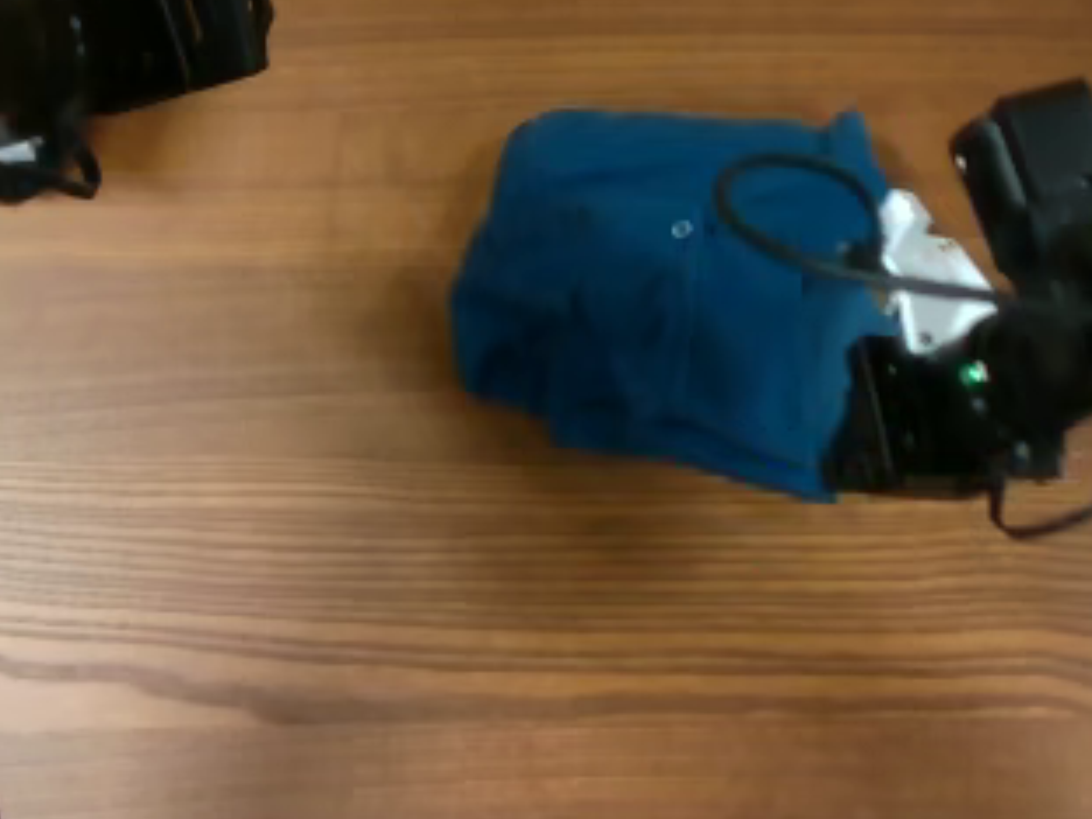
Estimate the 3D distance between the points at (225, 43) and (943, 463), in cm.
35.4
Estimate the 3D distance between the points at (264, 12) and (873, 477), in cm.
34.0
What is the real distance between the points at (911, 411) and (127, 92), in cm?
35.9
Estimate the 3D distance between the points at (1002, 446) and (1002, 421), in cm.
1.9
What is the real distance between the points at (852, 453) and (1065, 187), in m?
0.203
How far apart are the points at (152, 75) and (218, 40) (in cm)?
3.2
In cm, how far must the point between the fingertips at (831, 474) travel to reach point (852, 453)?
1.8
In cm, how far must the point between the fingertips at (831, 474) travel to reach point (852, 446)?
2.5
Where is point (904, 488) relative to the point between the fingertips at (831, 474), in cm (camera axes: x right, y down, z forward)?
1.9, -0.1, -8.8
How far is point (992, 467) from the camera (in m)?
0.714
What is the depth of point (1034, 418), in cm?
66.8
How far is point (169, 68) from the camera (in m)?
0.645
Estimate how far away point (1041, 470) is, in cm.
72.9
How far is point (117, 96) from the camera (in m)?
0.653
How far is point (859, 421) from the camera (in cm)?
76.6
